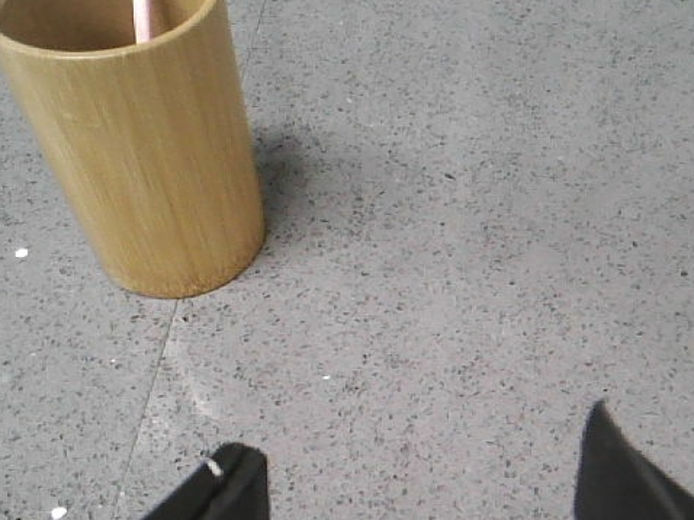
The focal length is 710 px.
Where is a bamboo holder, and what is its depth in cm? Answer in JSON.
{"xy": [140, 125], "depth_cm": 24.9}
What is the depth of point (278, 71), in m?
0.429
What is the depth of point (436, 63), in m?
0.438
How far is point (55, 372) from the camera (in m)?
0.307
